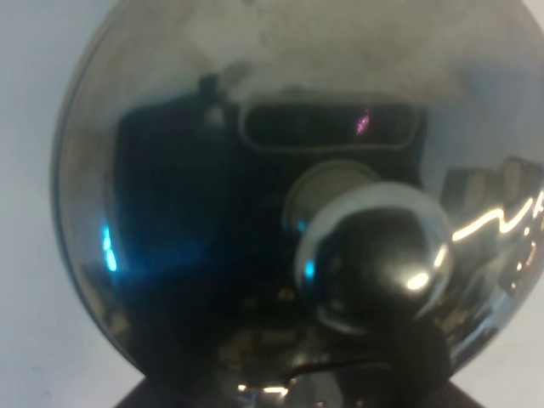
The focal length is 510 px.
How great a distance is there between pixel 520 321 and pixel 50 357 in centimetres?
17.3

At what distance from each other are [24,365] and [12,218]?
0.05 metres

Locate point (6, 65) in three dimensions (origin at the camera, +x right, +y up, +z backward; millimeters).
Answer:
(-78, 41, -151)

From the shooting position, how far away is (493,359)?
20.3 centimetres

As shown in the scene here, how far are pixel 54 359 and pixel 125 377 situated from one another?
2.5 centimetres

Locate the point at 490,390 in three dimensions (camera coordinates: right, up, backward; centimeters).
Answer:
(8.6, -7.3, -20.9)

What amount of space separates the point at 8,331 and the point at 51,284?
23 mm

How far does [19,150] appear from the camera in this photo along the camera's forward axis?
159 mm

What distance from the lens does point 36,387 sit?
0.605 feet

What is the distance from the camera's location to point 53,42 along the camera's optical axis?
0.15 meters

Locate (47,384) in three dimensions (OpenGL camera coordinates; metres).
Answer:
(-0.081, -0.063, -0.184)

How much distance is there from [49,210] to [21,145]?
0.02 meters

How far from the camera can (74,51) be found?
15.2 cm

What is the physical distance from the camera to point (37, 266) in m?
0.17

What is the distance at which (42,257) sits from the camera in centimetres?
17.0

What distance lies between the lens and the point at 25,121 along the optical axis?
0.16 meters

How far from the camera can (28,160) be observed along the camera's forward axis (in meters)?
0.16
